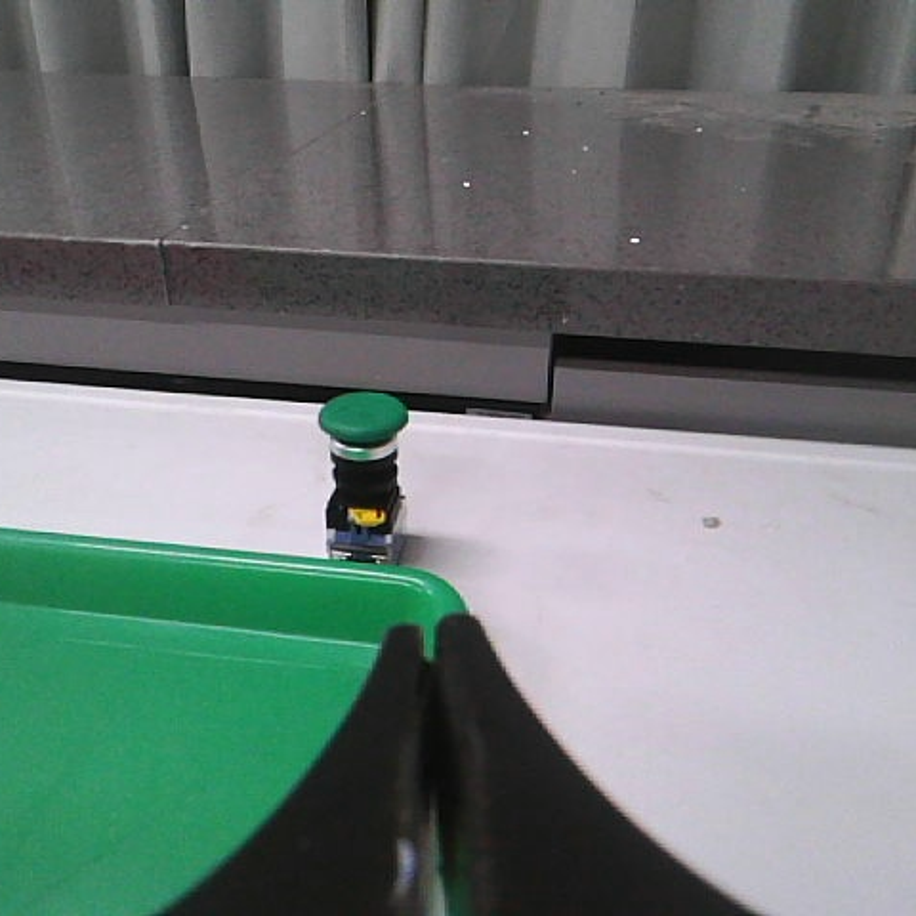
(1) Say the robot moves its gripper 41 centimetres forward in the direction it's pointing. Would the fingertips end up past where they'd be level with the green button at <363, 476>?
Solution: yep
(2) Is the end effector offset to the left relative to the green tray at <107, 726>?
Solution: nope
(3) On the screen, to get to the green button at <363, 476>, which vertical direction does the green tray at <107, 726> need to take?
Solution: up
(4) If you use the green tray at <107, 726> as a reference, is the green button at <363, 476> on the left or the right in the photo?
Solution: right
